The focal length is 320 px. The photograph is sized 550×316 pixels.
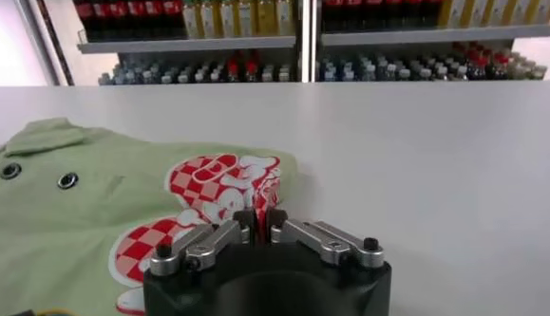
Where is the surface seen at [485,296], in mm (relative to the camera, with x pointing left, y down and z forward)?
(-124, 82, 184)

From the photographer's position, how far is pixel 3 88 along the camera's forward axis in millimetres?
531

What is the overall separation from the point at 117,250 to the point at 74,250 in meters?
0.03

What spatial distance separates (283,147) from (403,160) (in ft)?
0.39

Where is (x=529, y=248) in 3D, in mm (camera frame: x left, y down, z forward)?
(-172, 61, 213)

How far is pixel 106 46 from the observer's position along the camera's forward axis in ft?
4.13

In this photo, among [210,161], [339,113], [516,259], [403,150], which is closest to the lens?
[516,259]

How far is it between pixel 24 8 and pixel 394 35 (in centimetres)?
209.7

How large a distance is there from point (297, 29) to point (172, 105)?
88.9 cm

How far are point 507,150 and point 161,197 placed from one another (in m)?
0.34

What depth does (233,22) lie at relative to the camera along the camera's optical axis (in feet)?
4.01

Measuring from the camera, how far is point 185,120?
388 mm

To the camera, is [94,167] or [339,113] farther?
[339,113]

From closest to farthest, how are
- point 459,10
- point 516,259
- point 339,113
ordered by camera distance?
point 516,259
point 339,113
point 459,10

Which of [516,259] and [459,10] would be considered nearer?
[516,259]

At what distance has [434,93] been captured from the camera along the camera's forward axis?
437 millimetres

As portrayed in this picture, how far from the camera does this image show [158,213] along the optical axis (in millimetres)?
242

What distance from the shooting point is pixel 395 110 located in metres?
0.40

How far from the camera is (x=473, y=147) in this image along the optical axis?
12.77 inches

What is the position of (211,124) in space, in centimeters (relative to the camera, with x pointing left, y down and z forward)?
(7.7, -4.0, 38.1)

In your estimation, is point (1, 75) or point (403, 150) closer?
point (403, 150)

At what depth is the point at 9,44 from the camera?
1.98 metres

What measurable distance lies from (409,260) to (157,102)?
375 millimetres
